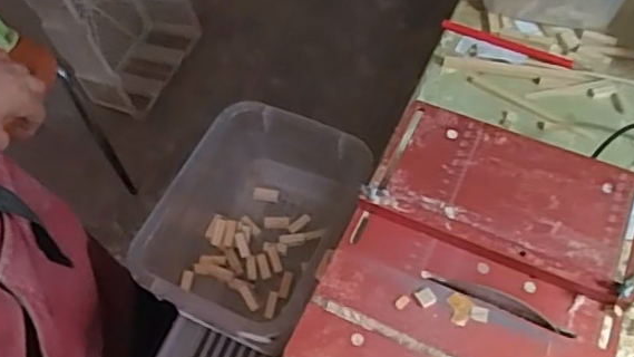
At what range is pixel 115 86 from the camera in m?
1.522

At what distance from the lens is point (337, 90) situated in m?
1.816

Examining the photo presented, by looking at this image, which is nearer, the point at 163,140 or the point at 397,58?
the point at 163,140

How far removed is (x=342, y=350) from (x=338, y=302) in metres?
0.033

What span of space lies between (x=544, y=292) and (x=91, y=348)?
0.425 metres

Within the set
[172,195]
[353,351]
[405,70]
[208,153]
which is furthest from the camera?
[405,70]

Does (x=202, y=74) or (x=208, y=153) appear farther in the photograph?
(x=202, y=74)

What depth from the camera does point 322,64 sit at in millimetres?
1828

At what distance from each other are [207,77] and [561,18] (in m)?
1.085

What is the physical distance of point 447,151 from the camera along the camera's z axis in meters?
0.512

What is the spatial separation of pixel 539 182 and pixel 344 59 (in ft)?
4.508

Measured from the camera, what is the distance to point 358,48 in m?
1.807

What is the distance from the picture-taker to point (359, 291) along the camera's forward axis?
45.3cm

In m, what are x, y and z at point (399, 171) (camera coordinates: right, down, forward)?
(0.065, -0.006, 0.503)

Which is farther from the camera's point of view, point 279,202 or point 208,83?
point 208,83

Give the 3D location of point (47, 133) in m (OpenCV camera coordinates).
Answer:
(-0.657, -0.110, 1.535)

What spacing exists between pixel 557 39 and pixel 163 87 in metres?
1.144

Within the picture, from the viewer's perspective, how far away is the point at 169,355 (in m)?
0.696

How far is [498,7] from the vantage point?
29.14 inches

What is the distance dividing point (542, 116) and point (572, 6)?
14.3 centimetres

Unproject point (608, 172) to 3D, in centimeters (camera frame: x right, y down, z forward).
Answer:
(22.2, -0.5, 48.9)

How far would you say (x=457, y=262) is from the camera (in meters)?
0.459

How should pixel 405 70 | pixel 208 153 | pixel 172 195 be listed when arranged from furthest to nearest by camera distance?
pixel 405 70 > pixel 208 153 > pixel 172 195
